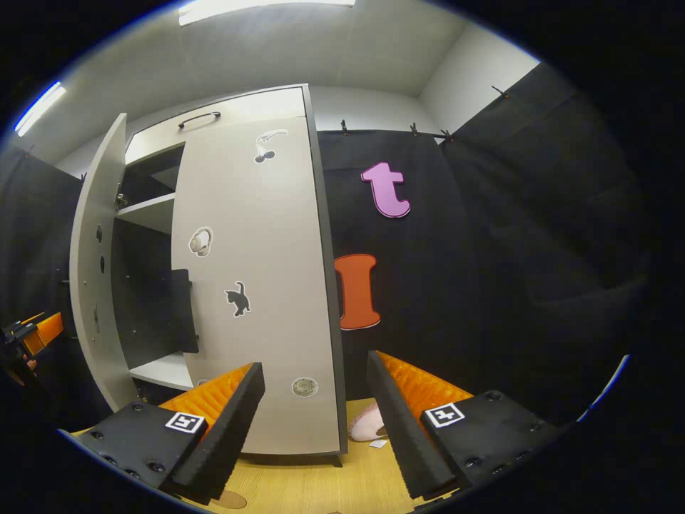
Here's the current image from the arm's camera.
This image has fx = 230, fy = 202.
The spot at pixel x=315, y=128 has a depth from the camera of 0.39 m.
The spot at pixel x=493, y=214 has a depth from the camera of 0.82 m.
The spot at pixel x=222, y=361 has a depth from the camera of 0.31 m.
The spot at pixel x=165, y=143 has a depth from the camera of 0.37 m.
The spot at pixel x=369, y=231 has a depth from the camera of 0.90 m.
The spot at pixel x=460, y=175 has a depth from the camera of 0.97 m.
